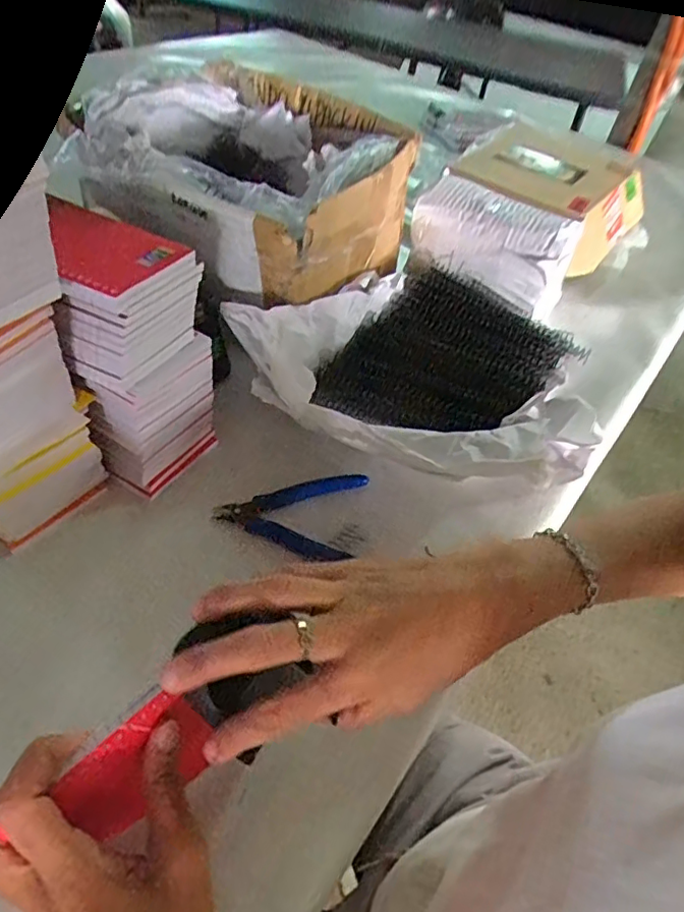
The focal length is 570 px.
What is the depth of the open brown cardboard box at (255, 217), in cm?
61.5
